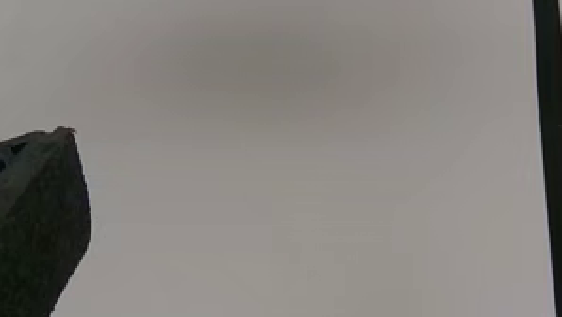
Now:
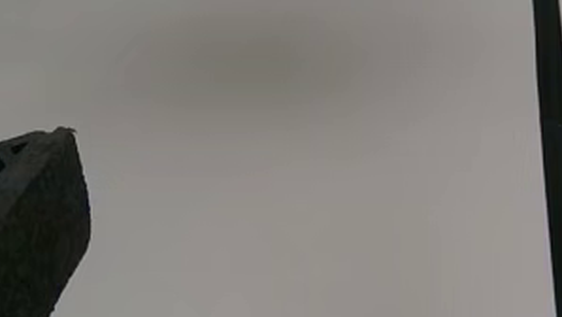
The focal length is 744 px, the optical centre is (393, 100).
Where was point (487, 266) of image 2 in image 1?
[487, 267]
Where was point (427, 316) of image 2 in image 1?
[427, 316]
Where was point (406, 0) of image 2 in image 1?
[406, 0]
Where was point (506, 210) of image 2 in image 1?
[506, 210]
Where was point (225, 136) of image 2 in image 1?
[225, 136]
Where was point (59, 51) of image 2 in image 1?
[59, 51]
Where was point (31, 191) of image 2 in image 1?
on the gripper
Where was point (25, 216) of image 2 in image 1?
on the gripper
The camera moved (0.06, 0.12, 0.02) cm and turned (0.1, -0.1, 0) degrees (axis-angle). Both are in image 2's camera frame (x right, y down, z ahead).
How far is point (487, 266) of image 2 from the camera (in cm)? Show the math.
In image 1: (487, 267)
Lens distortion: small
With the camera's turn undone = (487, 267) rotated by (-0.1, 0.1, 0) degrees = (488, 268)
Shift in y = 268 - 266 = 2 px, too small to triangulate
Depth ~ 43.4 cm
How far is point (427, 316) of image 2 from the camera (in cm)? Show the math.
In image 1: (427, 316)
Lens distortion: small
With the camera's turn undone = (427, 316) rotated by (-0.1, 0.1, 0) degrees = (428, 317)
Shift in x = 428 - 427 = 1 px, too small to triangulate
Depth ~ 42.2 cm
